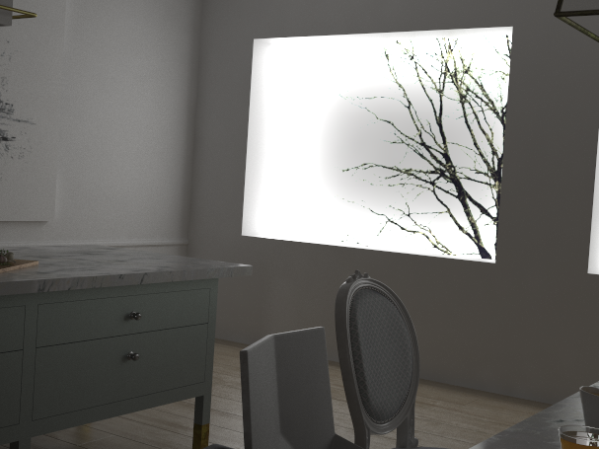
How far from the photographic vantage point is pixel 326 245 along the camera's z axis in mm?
5273

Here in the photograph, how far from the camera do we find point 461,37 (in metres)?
5.21

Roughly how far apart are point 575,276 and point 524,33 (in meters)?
1.30

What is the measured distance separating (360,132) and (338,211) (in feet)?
1.74

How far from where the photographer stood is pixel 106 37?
519 centimetres

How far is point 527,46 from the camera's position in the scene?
14.9 ft

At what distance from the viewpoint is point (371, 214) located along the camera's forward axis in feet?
18.3

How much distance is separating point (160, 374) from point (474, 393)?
2.11 m

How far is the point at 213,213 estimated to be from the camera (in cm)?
578

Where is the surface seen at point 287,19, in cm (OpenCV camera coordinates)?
(-7, -128, 544)

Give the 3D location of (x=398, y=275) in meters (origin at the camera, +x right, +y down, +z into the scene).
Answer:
(0.56, 0.29, 4.99)

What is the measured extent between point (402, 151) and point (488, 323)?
51.2 inches

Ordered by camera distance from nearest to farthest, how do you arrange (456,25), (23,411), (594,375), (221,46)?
(23,411) < (594,375) < (456,25) < (221,46)

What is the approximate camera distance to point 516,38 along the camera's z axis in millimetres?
4587

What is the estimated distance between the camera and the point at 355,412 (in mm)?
2071

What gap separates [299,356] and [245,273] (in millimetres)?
1493

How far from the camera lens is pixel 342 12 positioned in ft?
17.1

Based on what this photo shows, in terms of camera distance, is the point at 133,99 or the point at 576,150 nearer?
the point at 576,150

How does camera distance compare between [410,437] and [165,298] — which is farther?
[165,298]

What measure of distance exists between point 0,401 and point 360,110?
3540 mm

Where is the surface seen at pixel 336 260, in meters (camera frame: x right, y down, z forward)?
(0.22, 0.21, 5.23)

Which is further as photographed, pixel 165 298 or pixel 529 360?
pixel 529 360

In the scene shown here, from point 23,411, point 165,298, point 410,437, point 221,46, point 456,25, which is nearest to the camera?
point 410,437
